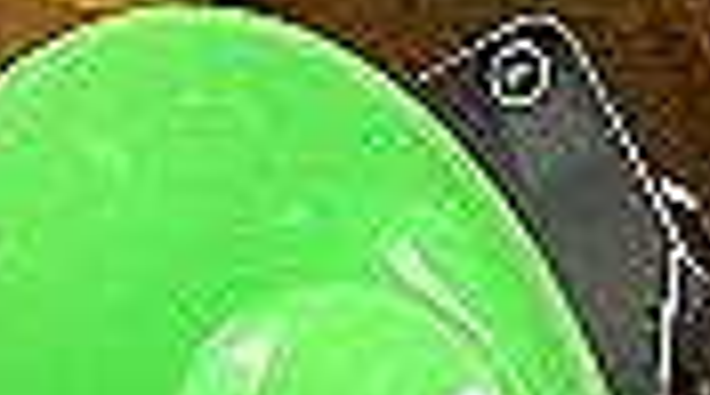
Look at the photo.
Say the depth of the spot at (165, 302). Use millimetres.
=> The spot at (165, 302) has a depth from the camera of 203 millimetres.
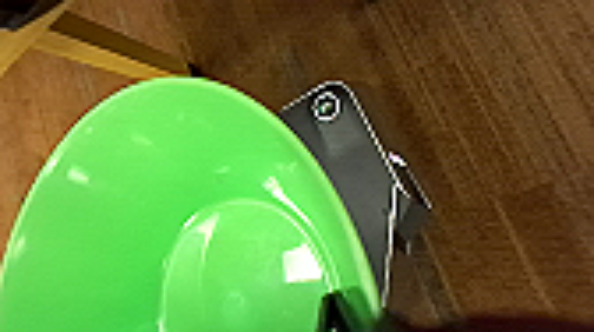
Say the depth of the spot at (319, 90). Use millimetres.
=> The spot at (319, 90) has a depth from the camera of 639 millimetres.
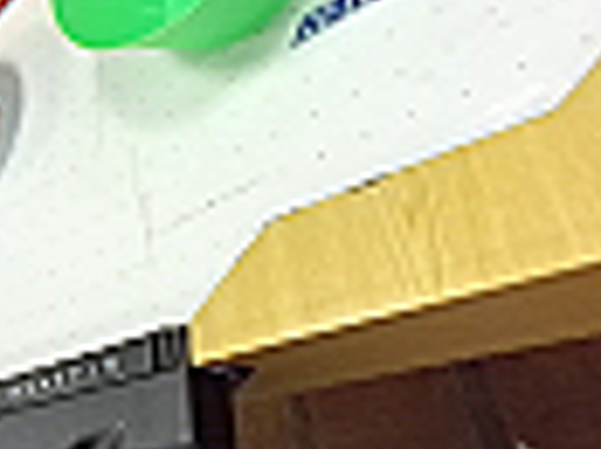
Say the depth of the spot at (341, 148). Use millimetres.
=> The spot at (341, 148) has a depth from the camera of 310 millimetres.
